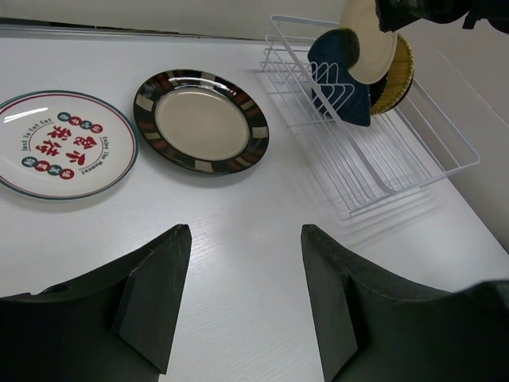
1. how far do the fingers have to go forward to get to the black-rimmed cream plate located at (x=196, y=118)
About 344 millimetres, forward only.
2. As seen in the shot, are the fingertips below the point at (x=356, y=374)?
No.
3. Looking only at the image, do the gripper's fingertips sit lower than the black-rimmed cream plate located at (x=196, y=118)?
Yes.
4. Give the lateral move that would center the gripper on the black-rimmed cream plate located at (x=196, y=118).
Probably 93 millimetres to the left.
